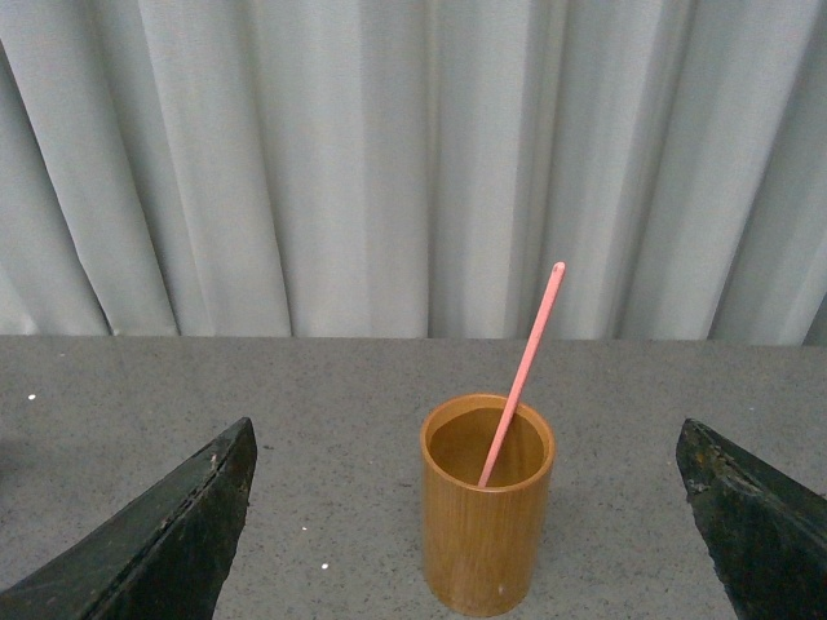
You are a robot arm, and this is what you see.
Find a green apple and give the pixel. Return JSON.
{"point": null}
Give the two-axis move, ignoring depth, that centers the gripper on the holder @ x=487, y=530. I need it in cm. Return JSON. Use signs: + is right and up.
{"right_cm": 3.4, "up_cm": -18.3}
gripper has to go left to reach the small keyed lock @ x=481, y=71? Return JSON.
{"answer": null}
